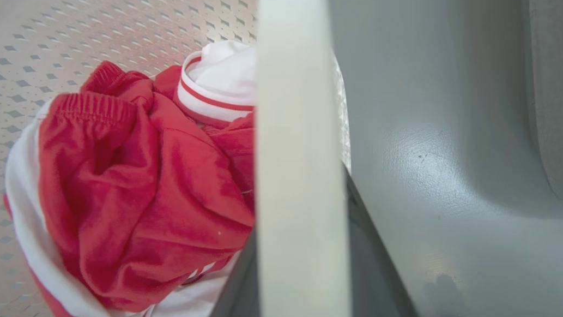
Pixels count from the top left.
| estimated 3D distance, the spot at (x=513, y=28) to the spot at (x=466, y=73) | 72 mm |
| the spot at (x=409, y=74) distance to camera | 281 mm |
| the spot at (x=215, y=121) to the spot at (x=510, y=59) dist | 320 mm |
